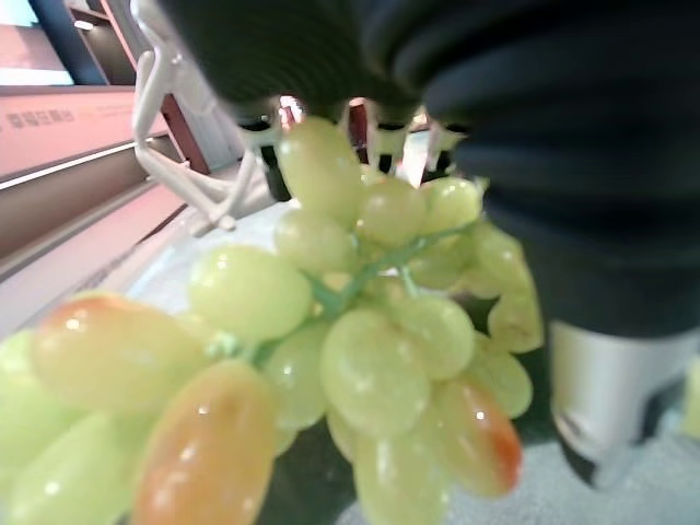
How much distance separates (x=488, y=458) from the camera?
0.254 feet

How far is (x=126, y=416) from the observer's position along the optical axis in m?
0.072

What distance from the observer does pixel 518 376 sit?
4.24 inches

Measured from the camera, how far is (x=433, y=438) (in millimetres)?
82

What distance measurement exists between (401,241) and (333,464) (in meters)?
0.072

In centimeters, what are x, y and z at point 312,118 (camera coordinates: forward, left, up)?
(8.8, 1.1, 4.2)

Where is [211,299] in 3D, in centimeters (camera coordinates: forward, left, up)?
(7.2, 3.1, -0.3)

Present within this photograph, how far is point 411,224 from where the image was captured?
0.100 metres

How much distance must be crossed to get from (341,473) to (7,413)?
0.082 meters

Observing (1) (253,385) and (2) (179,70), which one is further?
(2) (179,70)

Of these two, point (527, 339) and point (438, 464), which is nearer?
point (438, 464)

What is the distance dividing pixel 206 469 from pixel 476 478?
5.7 centimetres

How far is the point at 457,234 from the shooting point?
111mm

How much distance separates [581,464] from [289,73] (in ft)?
0.320

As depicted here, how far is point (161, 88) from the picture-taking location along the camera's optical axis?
12.13 inches

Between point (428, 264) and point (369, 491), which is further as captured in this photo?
point (428, 264)

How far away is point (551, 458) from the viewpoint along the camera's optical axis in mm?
96
